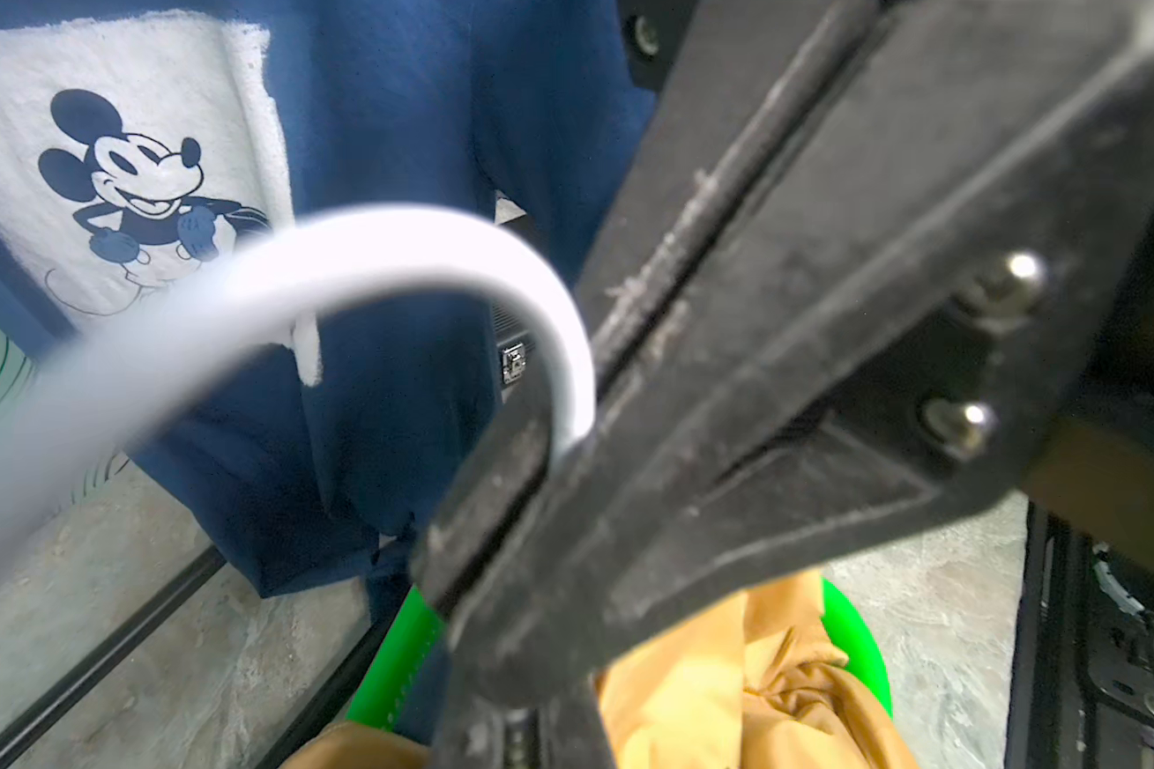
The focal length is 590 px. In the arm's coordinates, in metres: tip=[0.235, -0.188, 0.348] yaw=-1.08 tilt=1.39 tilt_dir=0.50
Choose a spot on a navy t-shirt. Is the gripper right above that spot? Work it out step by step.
Navy t-shirt: pixel (71, 30)
Where the gripper would land: (511, 655)
Offset right in the picture: about -0.175 m
Offset up in the picture: about 0.218 m
Picture right, in the arm's axes = (cos(yaw), sin(yaw)) = (cos(-1.08), sin(-1.08)) = (0.471, -0.882)
Picture up, in the arm's axes = (-sin(yaw), cos(yaw)) = (0.882, 0.471)
Move = offset right * picture right + offset up * picture up = -0.175 * (0.471, -0.882) + 0.218 * (0.882, 0.471) = (0.110, 0.257) m
New position = tip + move = (0.235, -0.188) + (0.110, 0.257) = (0.345, 0.069) m
Distance to move = sqrt(0.110^2 + 0.257^2) = 0.280 m
Lined up (within 0.02 m)? 0.280 >= 0.02, so no
